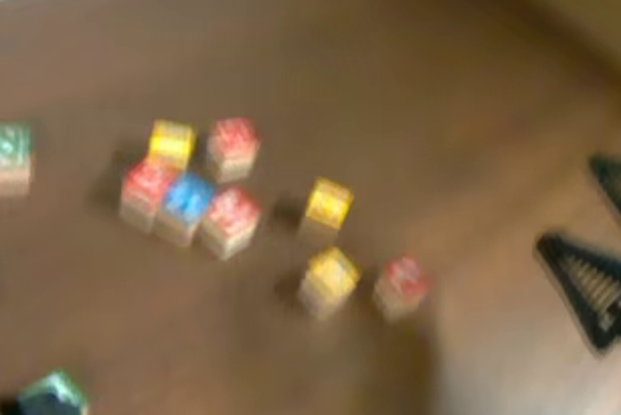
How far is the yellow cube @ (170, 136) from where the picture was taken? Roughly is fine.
55 centimetres
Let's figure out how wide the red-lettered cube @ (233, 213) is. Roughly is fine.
5 centimetres
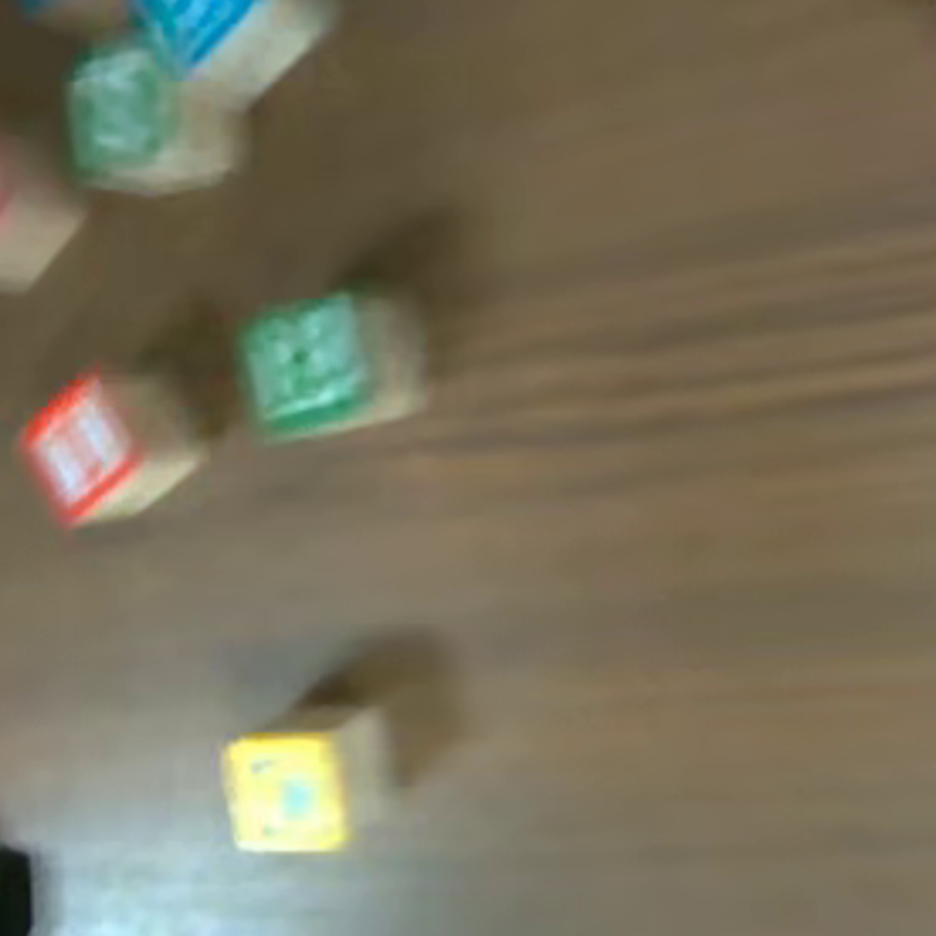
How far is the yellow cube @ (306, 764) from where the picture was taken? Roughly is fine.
29 centimetres
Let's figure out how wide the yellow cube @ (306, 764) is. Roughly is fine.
4 centimetres
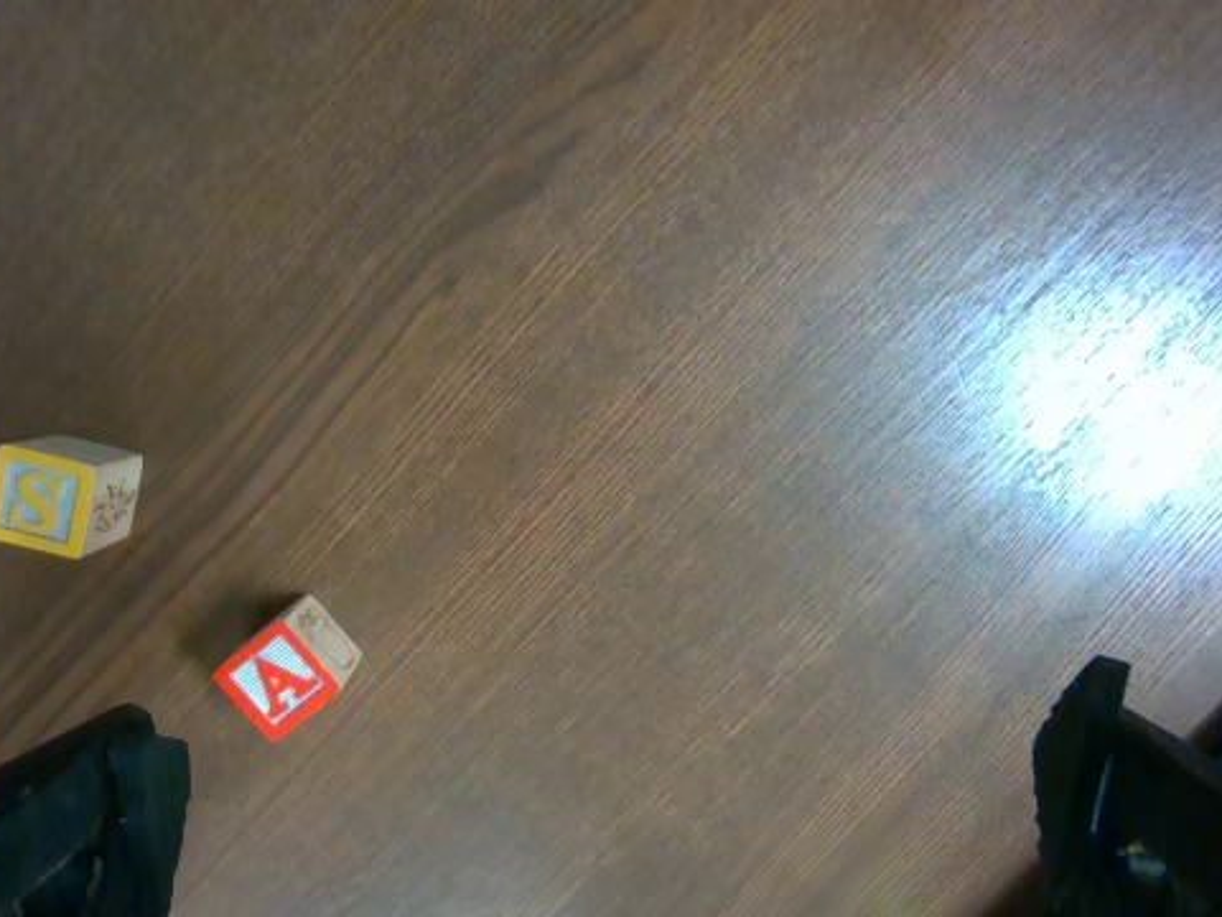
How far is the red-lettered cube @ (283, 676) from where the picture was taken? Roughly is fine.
26 centimetres
